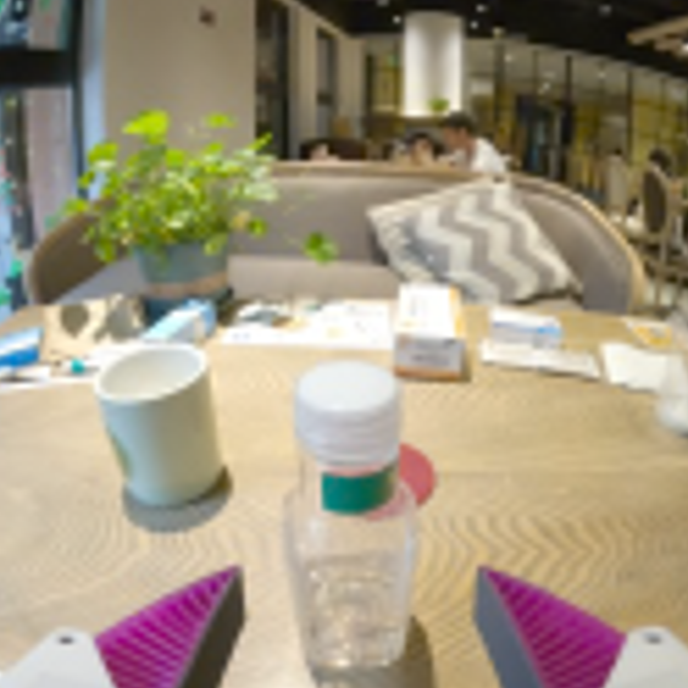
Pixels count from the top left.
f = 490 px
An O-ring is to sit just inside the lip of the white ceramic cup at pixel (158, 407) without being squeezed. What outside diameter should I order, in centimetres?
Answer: 7.9
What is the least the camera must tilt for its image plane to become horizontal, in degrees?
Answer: 64
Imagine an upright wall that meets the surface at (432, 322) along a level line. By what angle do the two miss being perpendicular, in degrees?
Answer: 1
